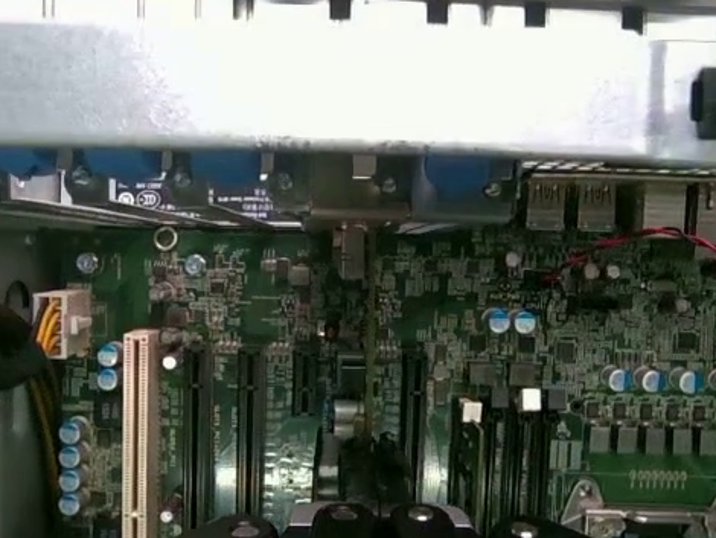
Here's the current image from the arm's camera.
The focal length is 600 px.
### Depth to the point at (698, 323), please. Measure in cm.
That's 23.0 cm.

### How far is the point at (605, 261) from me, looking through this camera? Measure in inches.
Depth: 9.0 in.

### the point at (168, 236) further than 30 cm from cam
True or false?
False.

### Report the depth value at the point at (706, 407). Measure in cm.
Close to 23.0 cm.

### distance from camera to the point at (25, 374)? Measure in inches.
7.0 in, roughly.

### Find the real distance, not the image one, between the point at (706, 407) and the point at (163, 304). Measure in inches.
8.3 in

